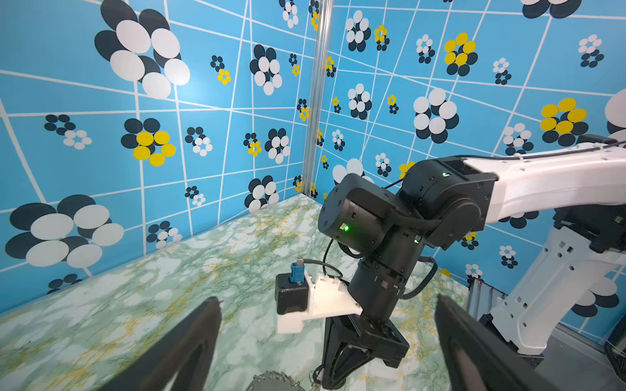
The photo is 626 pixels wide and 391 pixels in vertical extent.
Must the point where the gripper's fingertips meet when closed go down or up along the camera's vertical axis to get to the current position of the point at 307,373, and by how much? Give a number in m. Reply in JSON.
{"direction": "down", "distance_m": 0.281}

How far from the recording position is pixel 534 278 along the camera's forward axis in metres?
0.34

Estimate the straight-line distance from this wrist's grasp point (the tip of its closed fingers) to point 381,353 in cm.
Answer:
17.9

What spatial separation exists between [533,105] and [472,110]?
0.415 ft

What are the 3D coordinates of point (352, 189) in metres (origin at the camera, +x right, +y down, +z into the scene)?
(0.026, 0.007, 0.217)

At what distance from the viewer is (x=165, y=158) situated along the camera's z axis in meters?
0.56

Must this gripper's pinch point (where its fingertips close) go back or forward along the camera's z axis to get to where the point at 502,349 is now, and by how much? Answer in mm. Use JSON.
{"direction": "back", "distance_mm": 28}

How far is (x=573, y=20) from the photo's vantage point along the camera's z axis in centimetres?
45.9

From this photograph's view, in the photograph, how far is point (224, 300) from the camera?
1.645 feet

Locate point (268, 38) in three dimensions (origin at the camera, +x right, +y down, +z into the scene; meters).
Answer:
(-0.179, -0.408, 0.663)

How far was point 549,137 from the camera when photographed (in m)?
0.53

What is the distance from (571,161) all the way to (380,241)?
0.690 feet

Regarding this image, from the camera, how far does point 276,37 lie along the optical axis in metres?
0.69

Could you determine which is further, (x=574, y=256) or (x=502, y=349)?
(x=574, y=256)

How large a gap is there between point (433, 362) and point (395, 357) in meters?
0.33

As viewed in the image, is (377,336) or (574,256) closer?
(377,336)

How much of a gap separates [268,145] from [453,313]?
0.79 m

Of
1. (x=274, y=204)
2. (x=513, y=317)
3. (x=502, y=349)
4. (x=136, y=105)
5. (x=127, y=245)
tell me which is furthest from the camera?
(x=274, y=204)

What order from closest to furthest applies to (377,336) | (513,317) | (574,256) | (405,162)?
1. (377,336)
2. (574,256)
3. (513,317)
4. (405,162)

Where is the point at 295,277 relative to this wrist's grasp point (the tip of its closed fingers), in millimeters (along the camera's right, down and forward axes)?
(-32, 44, 135)

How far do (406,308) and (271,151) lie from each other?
64.3 cm

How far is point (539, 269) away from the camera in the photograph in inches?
13.31

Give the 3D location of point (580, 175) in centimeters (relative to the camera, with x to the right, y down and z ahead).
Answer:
(26.2, -0.5, 22.5)

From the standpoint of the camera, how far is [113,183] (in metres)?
0.50

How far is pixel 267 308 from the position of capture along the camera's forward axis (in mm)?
500

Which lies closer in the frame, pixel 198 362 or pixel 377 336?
pixel 198 362

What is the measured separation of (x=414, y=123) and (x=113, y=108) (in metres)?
0.78
